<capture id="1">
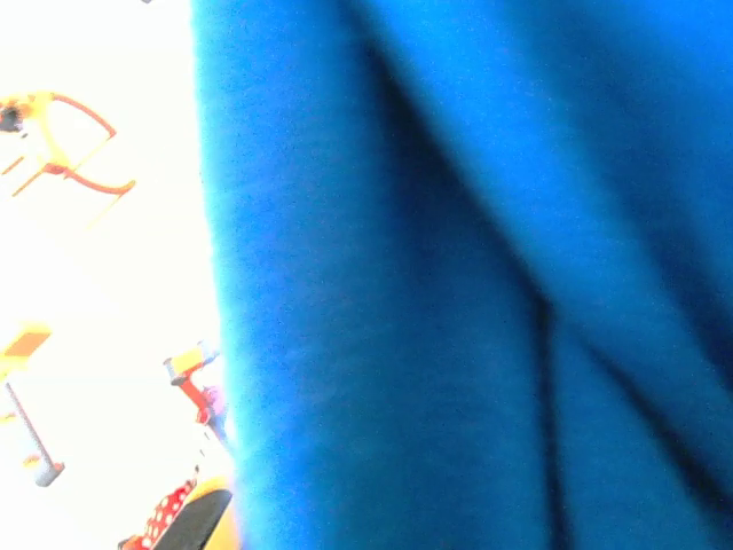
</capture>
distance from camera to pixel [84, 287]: 0.598 m.
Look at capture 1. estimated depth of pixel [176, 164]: 0.636 m.
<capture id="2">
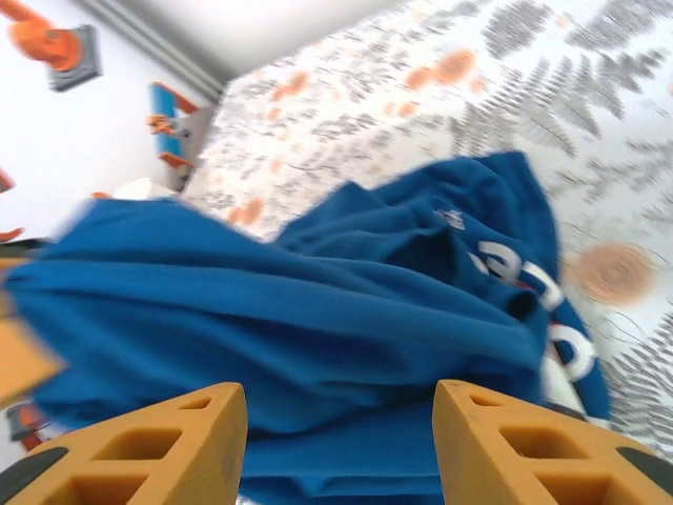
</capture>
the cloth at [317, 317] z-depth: 0.121 m.
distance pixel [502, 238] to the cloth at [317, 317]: 0.192 m.
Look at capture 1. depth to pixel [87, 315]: 0.606 m.
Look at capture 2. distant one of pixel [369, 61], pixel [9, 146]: Pixel [9, 146].
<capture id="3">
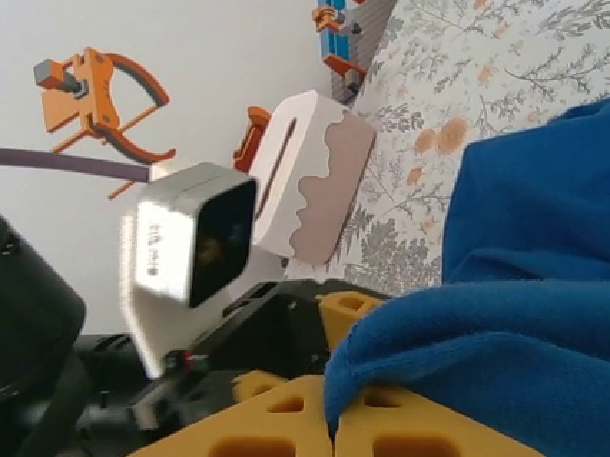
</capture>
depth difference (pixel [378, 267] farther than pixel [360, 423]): 0.489 m.
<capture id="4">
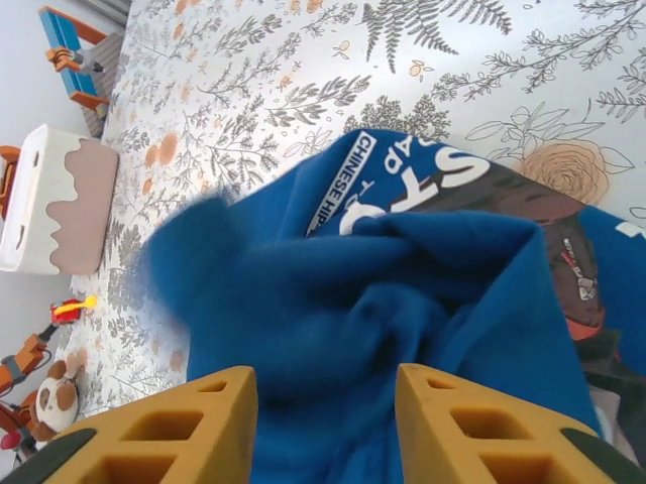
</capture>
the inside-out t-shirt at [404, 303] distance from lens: 0.179 m.
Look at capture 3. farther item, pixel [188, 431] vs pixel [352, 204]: Pixel [352, 204].
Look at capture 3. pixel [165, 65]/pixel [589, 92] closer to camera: Pixel [589, 92].
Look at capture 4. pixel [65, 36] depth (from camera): 0.639 m.
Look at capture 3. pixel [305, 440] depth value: 0.072 m.
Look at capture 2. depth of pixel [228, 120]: 0.701 m.
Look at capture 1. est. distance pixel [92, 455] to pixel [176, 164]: 0.435 m.
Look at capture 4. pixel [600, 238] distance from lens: 0.161 m.
